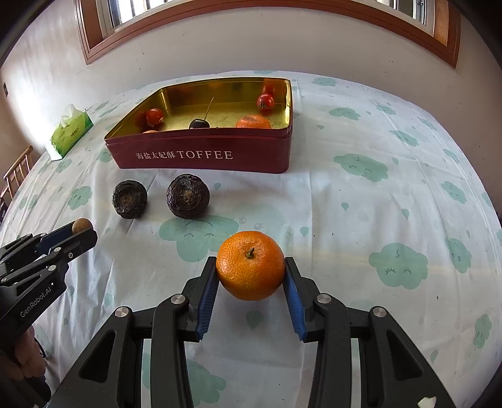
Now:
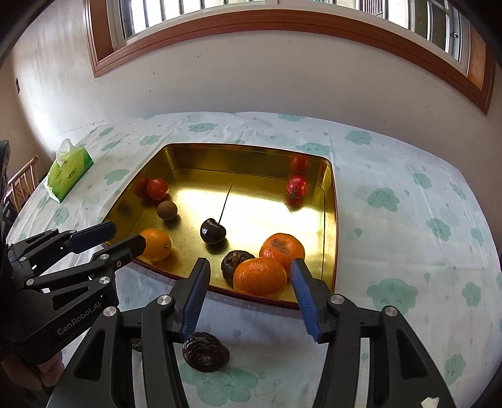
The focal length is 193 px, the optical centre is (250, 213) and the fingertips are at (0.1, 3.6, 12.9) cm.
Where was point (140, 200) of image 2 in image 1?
[139, 129]
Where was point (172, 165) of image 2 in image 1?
[166, 105]
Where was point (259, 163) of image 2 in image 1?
[236, 92]
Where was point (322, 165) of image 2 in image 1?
[284, 85]
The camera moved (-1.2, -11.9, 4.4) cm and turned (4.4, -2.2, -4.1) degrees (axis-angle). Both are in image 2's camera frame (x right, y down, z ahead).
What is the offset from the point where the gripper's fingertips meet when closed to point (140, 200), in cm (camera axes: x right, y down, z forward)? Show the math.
Match in image 1: (139, 129)
Lens distortion: too large to triangulate
Estimated depth ≈ 23.1 cm
Right of the camera ≈ -14.9 cm
Down from the camera ≈ -1.7 cm
From the fingertips = (right, down, depth) − fingertips = (-14.9, -1.7, 23.1) − (0.1, 3.6, 12.9) = (-15.0, -5.3, 10.2) cm
Between the fingers? no
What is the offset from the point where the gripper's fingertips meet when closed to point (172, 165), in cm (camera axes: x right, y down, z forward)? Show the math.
Match in image 1: (166, 105)
Lens distortion: too large to triangulate
Estimated depth ≈ 28.1 cm
Right of the camera ≈ -12.4 cm
Down from the camera ≈ -7.5 cm
From the fingertips = (right, down, depth) − fingertips = (-12.4, -7.5, 28.1) − (0.1, 3.6, 12.9) = (-12.5, -11.1, 15.2) cm
Between the fingers? no
